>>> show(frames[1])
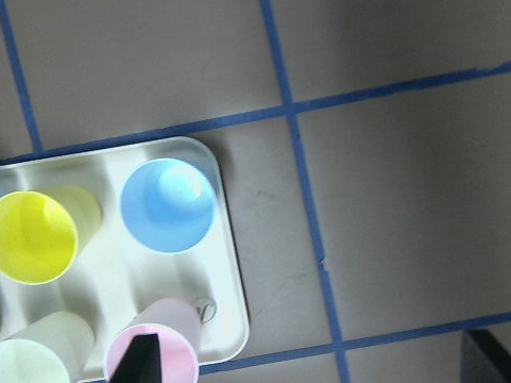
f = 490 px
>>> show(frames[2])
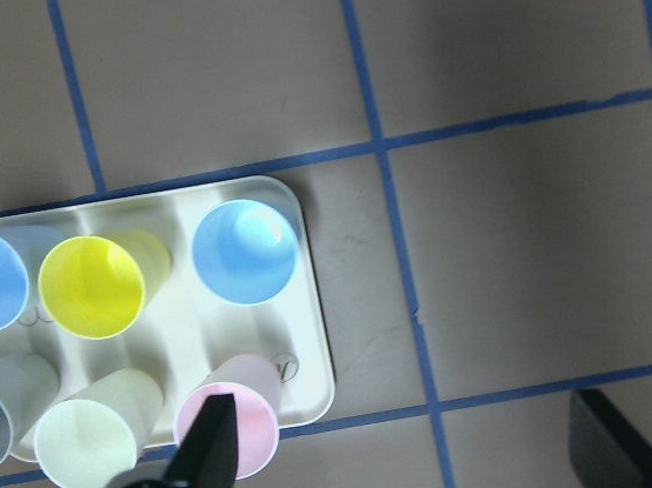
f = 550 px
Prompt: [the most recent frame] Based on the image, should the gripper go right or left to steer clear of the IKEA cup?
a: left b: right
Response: b

